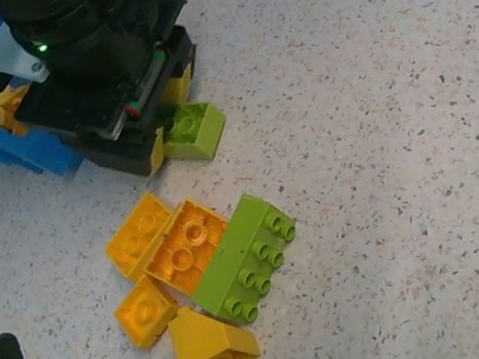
> Would a robot be mistaken if it reported that the orange lego brick at (x=149, y=308) appears left of the green brick at (x=236, y=280) in the camera image?
no
> Suppose the orange lego brick at (x=149, y=308) gets carried past the green brick at (x=236, y=280) to its far side. Would it go right or left across the image?
right
